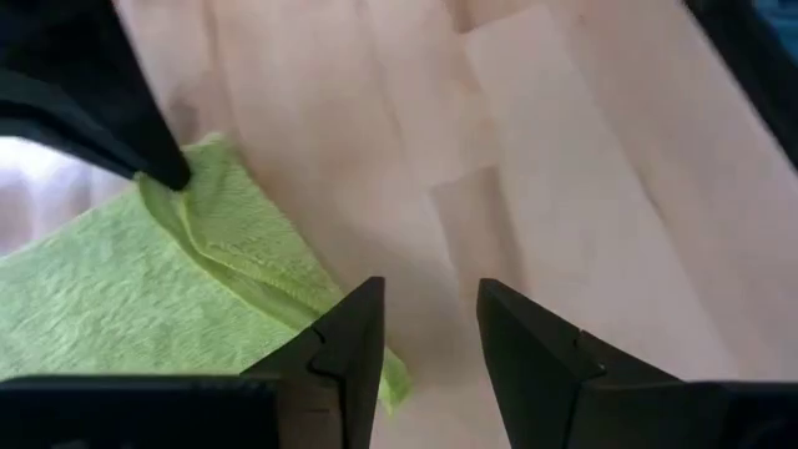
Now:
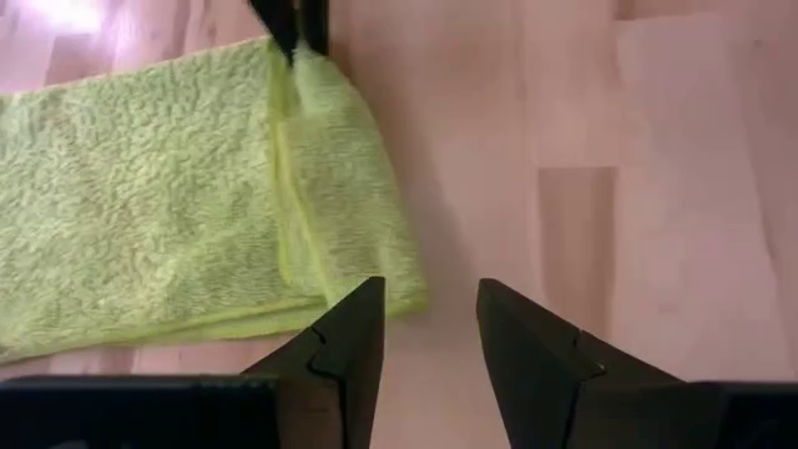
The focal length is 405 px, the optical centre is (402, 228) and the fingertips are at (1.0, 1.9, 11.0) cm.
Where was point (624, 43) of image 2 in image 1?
[472, 53]
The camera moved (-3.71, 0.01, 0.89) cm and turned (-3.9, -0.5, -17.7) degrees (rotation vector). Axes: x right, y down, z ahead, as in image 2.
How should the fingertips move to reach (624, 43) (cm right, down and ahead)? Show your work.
Same point in image 1: (472, 53)
Lens distortion: small
With the camera's turn undone = (472, 53) rotated by (3.9, 0.5, 17.7) degrees = (534, 51)
Parallax in x = 534 − 624 = -90 px
Pixels from centre = 534 − 402 = 132 px
Depth = (focal length × move right − pixels from centre × move ahead) ÷ parallax = (405 × (-3.71) − 132 × 0.89) ÷ (-90) = (-1502.55 − 117.48) ÷ (-90) = -1620.03 ÷ (-90) = 18.0 cm
Right of the camera ≈ 10.0 cm
Down from the camera ≈ -8.3 cm
Offset = (right, down, depth) − fingertips = (10.0, -8.3, 18.0) − (1.0, 1.9, 11.0) = (9.0, -10.2, 7.0) cm
If I closed now, would that point be between the fingertips? no
